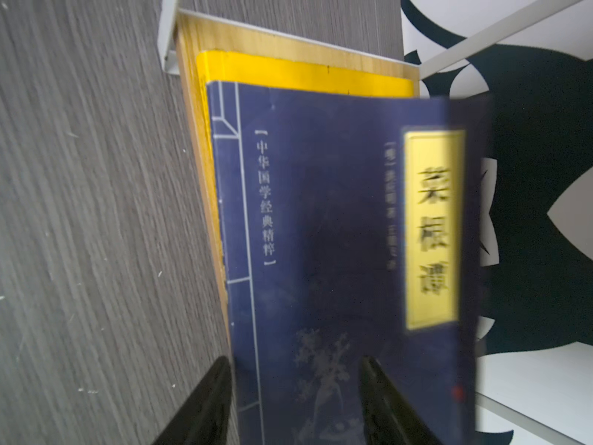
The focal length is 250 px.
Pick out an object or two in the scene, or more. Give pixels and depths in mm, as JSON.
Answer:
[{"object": "yellow book", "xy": [305, 73], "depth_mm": 132}, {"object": "navy book", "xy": [324, 231], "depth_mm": 108}]

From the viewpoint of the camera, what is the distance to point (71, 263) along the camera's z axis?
124 mm

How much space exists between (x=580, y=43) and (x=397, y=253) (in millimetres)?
245

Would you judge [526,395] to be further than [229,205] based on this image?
Yes

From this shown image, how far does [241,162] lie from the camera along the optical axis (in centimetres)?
9.2

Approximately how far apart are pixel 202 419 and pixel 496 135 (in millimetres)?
322

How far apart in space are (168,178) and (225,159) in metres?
0.075

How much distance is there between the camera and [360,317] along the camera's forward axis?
0.116 m

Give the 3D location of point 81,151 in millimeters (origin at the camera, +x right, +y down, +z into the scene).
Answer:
(-106, -33, 124)

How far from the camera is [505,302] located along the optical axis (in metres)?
0.274

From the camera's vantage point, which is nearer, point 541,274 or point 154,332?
point 154,332

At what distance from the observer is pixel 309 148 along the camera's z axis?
103 mm

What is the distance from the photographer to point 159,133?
0.143m

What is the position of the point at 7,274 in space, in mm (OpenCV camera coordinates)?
(-130, 22, 111)

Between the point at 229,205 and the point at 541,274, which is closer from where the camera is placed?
the point at 229,205

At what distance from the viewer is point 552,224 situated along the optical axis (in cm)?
23.2

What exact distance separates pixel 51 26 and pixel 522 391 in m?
0.481

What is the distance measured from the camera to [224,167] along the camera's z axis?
0.294ft
